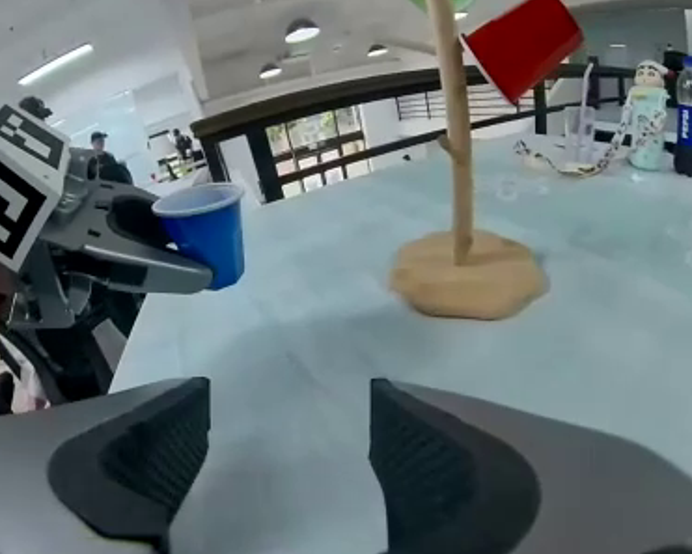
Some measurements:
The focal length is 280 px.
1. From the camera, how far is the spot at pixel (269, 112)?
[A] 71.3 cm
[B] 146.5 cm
A
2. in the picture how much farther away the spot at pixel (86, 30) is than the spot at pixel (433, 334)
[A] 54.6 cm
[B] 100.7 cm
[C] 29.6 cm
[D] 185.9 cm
D
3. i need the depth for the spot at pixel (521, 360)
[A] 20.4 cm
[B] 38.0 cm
A
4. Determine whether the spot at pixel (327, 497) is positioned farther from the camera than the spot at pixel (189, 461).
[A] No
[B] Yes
B
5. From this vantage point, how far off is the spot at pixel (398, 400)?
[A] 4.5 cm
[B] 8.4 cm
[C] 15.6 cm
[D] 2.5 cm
B
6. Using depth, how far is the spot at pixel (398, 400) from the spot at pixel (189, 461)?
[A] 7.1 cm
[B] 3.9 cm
A
